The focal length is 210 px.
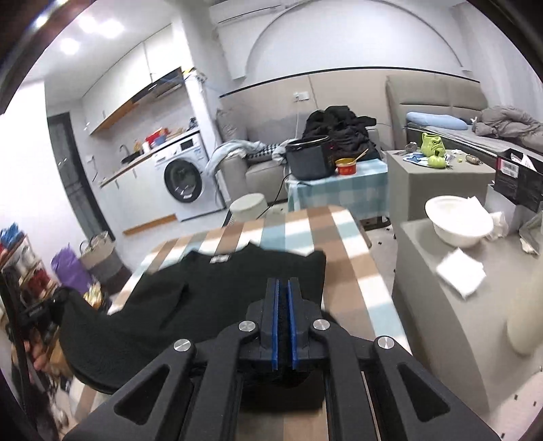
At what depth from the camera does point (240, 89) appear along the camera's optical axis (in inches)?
89.38

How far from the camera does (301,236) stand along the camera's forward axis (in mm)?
532

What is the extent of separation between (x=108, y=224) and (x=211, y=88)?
8.400 feet

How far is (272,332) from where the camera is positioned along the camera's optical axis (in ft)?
0.241

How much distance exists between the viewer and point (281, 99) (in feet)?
7.640

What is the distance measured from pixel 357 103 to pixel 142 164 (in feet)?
9.778

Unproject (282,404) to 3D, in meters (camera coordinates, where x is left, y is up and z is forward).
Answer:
(-0.004, -0.219, 0.200)

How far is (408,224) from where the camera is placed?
14.43 inches

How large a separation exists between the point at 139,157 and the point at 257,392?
9.382ft

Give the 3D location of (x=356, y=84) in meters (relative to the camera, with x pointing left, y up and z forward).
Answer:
(-1.054, 2.035, 2.166)

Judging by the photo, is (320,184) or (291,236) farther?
(320,184)

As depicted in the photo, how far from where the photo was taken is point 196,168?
2062mm

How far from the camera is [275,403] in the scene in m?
0.202

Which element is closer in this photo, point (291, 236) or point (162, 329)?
point (162, 329)

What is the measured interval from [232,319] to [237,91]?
286.7 centimetres

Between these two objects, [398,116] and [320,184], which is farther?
[398,116]

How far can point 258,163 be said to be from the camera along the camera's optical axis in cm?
203.6

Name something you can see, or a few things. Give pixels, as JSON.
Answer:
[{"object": "white bowl", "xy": [458, 224]}]
